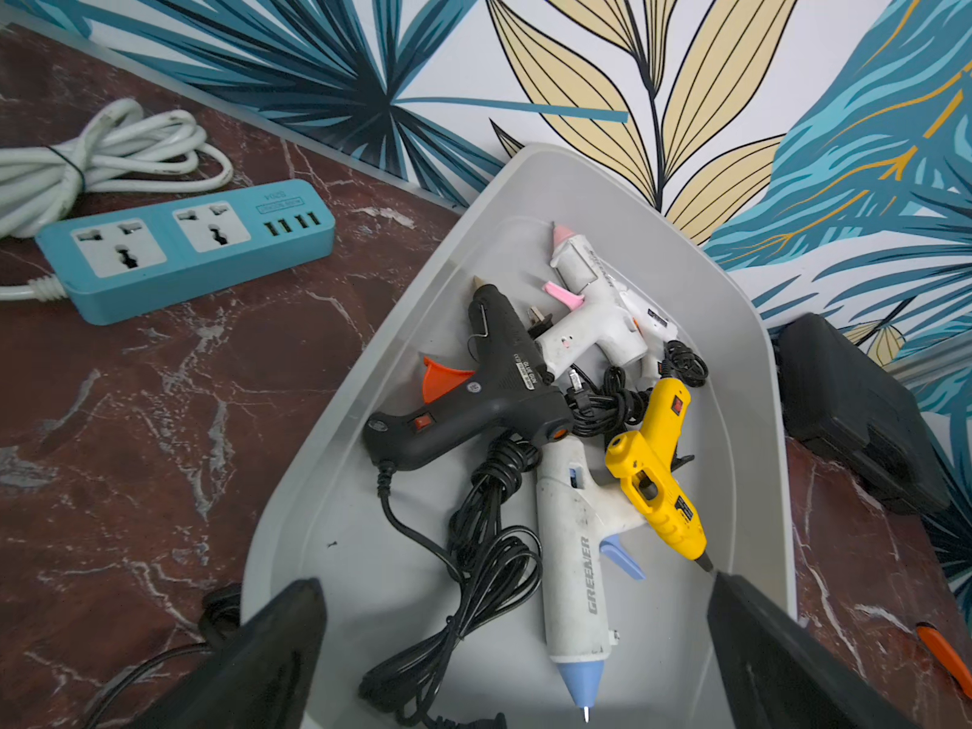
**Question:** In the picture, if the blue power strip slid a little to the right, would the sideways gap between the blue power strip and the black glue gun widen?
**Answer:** no

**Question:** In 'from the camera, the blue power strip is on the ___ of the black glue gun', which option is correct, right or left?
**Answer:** left

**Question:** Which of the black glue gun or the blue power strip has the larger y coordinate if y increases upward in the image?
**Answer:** the blue power strip

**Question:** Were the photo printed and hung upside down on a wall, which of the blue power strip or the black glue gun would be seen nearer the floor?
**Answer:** the blue power strip

